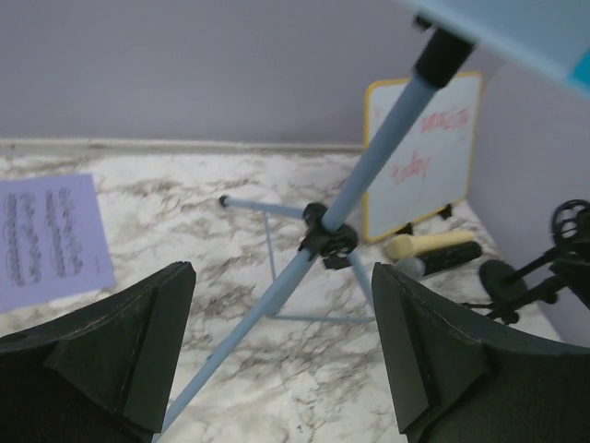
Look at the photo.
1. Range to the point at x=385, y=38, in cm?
64.8 centimeters
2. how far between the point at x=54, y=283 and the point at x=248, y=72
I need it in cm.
43.9 centimeters
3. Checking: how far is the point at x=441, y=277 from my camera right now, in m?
0.712 meters
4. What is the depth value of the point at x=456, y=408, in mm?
73 millimeters
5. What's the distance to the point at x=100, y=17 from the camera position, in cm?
47.6 centimeters
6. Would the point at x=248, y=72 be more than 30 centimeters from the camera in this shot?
yes
